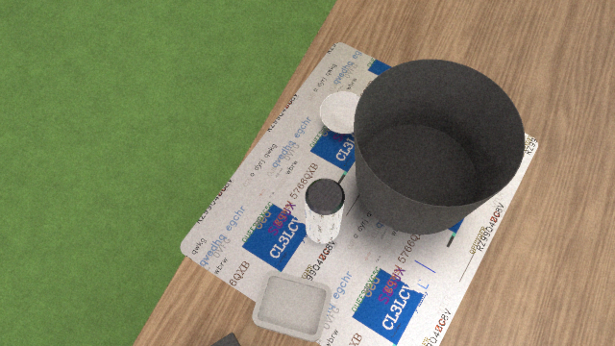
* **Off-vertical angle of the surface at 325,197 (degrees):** 90 deg
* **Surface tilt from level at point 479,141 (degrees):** 84 deg
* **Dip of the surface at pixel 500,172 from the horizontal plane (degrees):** 84 deg
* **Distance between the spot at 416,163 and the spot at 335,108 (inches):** 7 inches
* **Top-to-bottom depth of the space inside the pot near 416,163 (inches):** 6 inches
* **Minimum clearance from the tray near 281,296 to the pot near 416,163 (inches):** 5 inches
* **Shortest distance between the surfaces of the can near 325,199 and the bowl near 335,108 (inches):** 5 inches
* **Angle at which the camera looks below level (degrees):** 65 deg
